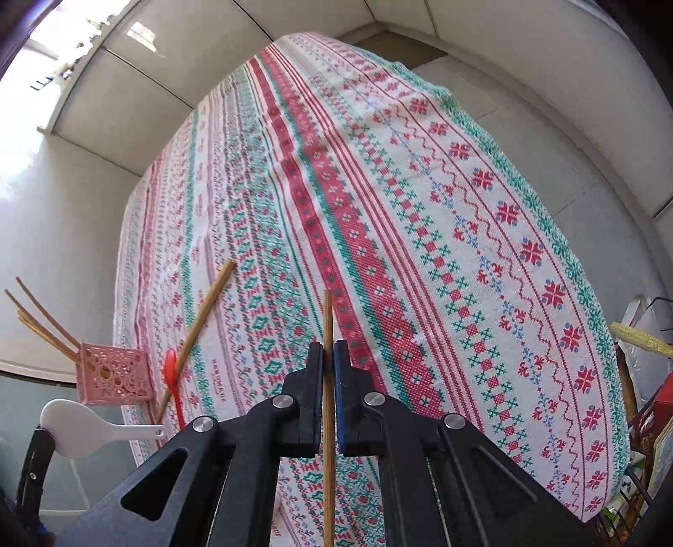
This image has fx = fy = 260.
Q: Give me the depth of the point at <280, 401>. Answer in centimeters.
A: 7.9
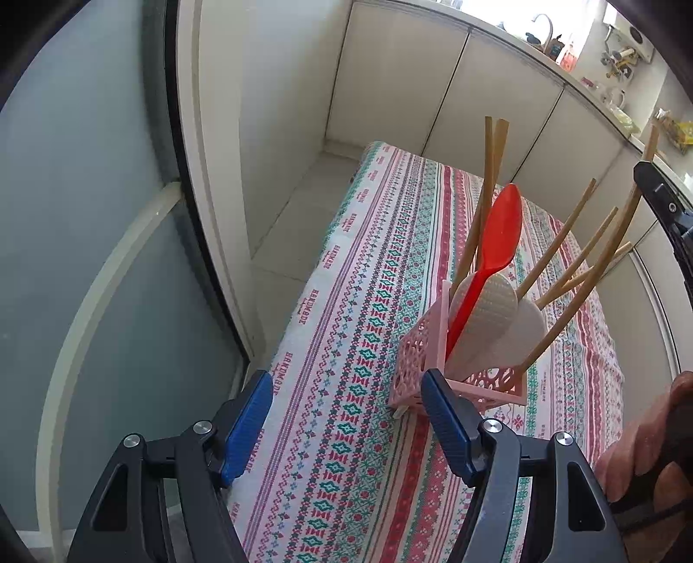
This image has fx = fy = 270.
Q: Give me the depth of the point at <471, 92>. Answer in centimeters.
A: 65.0
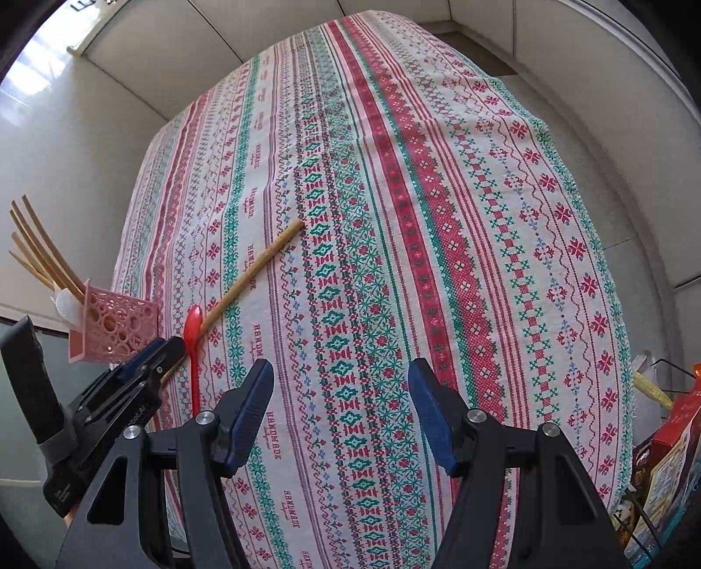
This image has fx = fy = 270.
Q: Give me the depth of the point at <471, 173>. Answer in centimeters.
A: 17.8
